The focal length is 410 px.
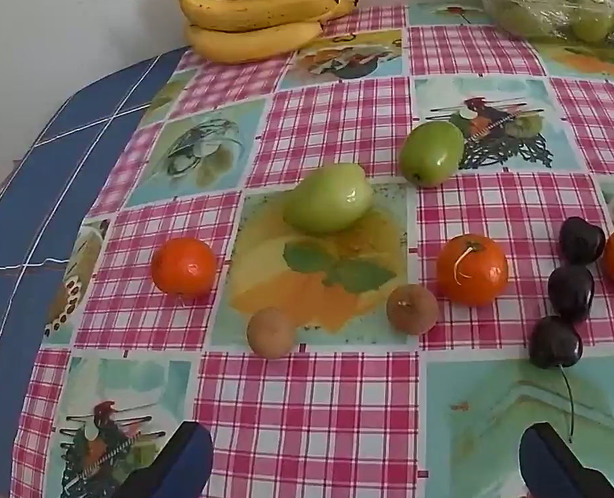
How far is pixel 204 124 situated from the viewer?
0.376 metres

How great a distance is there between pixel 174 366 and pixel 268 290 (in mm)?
74

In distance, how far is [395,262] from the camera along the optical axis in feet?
0.758

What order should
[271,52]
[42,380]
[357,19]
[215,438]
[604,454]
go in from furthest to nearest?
[357,19] → [271,52] → [42,380] → [215,438] → [604,454]

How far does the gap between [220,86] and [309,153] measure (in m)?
0.183

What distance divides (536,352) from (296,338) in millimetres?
125

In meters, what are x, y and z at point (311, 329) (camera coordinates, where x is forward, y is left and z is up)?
(0.220, -0.002, -0.044)

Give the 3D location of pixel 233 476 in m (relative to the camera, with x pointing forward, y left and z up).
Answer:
(0.183, 0.041, -0.113)

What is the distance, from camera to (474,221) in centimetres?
23.2

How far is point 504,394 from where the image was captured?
170 millimetres

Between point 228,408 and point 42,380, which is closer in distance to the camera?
point 228,408

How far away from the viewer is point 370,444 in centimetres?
17.4

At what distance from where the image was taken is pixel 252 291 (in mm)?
247

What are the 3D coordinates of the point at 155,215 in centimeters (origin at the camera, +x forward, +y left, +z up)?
(31.7, 12.3, 3.0)

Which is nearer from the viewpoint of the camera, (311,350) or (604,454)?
(604,454)

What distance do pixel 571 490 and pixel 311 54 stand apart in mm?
442

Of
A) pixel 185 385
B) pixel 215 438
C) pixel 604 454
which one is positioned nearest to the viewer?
pixel 604 454

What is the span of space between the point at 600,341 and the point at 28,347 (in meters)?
0.411

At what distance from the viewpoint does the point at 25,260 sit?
1.178 feet

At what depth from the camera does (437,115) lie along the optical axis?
298 mm

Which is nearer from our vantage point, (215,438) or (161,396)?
(215,438)

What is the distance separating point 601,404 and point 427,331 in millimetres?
99

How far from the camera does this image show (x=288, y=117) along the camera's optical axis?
343 mm
